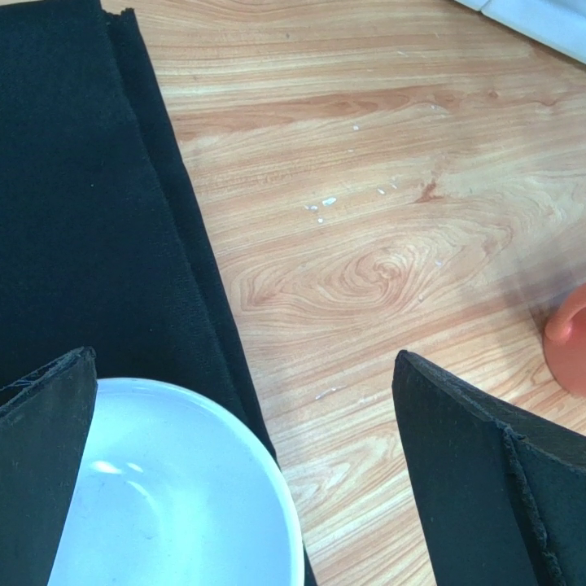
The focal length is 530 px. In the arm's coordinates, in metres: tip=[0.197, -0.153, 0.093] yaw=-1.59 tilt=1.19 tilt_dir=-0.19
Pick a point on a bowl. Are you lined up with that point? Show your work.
Bowl: at (207, 464)
Going straight down, the gripper lands at: (169, 390)
Gap right in the picture ~ 0.007 m
Gap up in the picture ~ -0.028 m
Picture right, in the arm's axes = (cos(yaw), sin(yaw)) = (cos(-1.59), sin(-1.59)) = (-0.019, -1.000)
Picture up, in the arm's axes = (-sin(yaw), cos(yaw)) = (1.000, -0.019)
Move = gap right * picture right + gap up * picture up = 0.007 * (-0.019, -1.000) + (-0.028) * (1.000, -0.019) = (-0.028, -0.006) m
Goal = tip + move = (0.197, -0.153) + (-0.028, -0.006) = (0.169, -0.159) m
Distance to move = sqrt((-0.028)**2 + (-0.006)**2) = 0.029 m
Lined up (within 0.02 m)? 0.029 >= 0.02, so no
